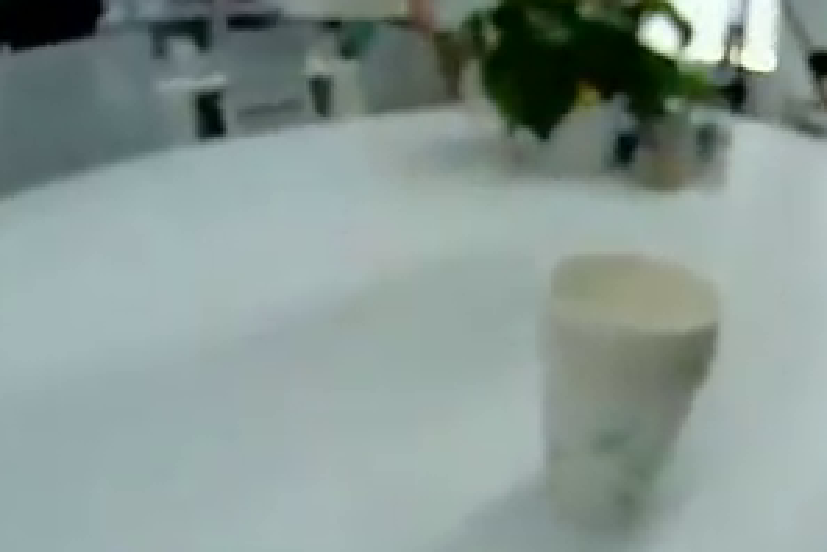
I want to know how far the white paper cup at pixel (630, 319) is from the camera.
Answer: Maybe 21 centimetres.
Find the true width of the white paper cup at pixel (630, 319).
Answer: Somewhere near 6 centimetres.
